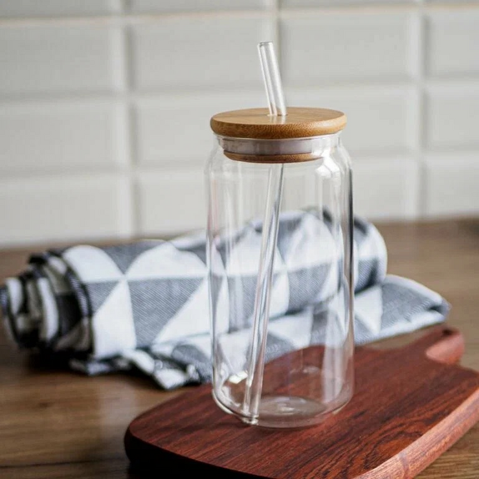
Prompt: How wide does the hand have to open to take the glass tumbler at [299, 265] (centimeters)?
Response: My estimate is 7.5 centimeters.

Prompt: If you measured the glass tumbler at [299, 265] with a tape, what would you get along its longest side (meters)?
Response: Somewhere around 0.162 meters.

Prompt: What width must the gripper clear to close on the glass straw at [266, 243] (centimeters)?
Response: Approximately 0.7 centimeters.

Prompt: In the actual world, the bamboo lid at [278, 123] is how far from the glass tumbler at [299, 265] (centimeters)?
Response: They're about 11.5 centimeters apart.

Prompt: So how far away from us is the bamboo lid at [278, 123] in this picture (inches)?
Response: Looks like 24.1 inches.

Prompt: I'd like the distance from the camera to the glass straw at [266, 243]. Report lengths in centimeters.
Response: Somewhere near 65.3 centimeters.

